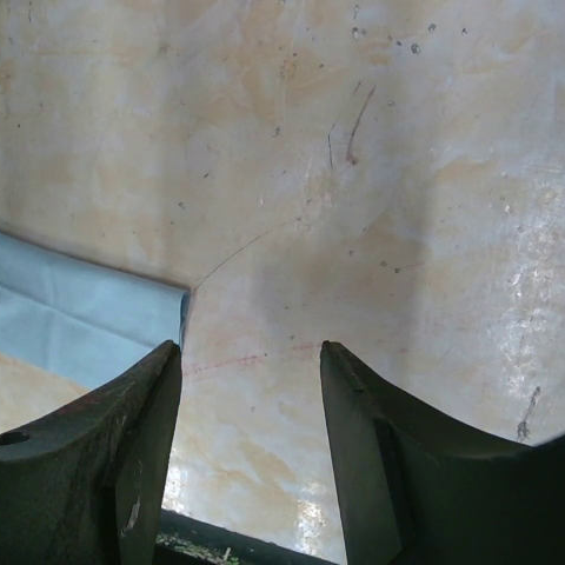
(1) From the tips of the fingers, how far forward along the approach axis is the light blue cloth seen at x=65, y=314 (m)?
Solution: 0.055
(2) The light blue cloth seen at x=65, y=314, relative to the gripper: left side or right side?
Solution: left
